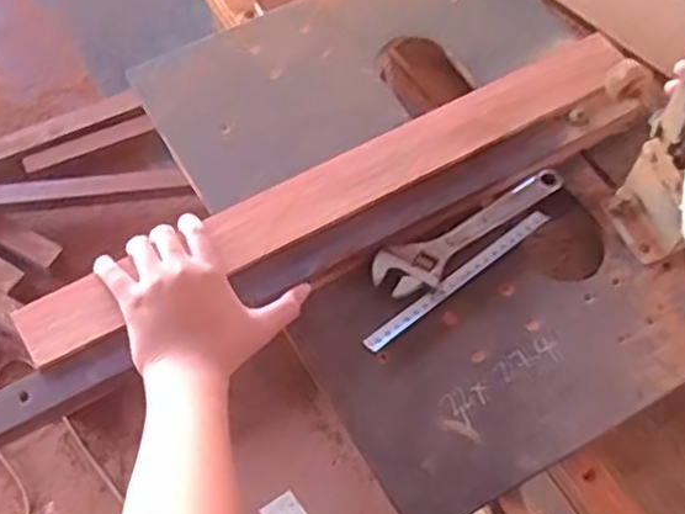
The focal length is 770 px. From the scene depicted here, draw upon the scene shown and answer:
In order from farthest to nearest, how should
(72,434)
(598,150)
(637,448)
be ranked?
1. (72,434)
2. (598,150)
3. (637,448)

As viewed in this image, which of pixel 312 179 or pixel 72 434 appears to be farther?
pixel 72 434

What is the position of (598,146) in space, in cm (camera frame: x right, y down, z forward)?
(23.0, -9.8, 73.6)

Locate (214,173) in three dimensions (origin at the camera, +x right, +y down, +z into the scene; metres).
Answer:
(-0.116, -0.074, 0.703)

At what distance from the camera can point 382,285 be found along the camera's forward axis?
2.057 ft

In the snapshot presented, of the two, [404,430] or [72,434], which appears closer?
[404,430]

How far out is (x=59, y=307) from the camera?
1.898 feet

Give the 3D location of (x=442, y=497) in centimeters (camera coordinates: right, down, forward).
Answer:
(7.2, 17.5, 55.5)

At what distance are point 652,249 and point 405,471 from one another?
0.941 ft

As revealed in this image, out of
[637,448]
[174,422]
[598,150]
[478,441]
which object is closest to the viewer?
[174,422]

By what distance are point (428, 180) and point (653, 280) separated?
0.665 ft

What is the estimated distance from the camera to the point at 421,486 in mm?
558

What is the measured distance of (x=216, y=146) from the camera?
2.326ft

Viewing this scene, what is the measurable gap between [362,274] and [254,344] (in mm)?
111

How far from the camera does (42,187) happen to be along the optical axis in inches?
63.28

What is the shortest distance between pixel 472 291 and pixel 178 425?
28.8cm

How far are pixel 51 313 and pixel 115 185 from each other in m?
1.096

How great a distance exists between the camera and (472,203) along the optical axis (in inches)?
26.97

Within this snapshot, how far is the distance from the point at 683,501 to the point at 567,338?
0.160 meters

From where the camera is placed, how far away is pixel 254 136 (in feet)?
2.367

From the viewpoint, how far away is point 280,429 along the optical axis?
4.613 feet

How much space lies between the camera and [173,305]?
556mm
